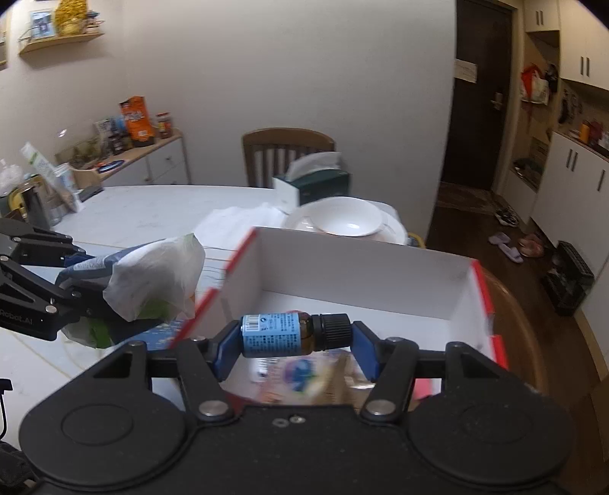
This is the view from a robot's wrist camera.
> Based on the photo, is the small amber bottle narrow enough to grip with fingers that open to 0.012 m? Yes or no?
No.
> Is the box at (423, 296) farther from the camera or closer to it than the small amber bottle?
Farther.
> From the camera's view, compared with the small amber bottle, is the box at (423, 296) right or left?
Right.
